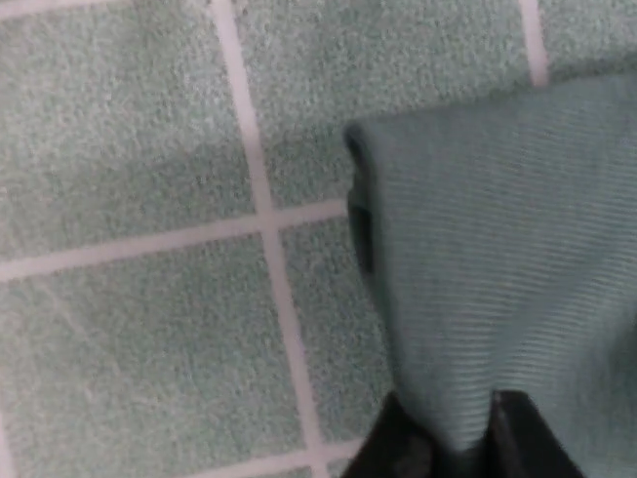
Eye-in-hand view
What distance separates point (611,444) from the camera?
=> 12.6 cm
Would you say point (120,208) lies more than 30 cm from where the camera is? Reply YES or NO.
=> NO
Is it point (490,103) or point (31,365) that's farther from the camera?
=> point (31,365)
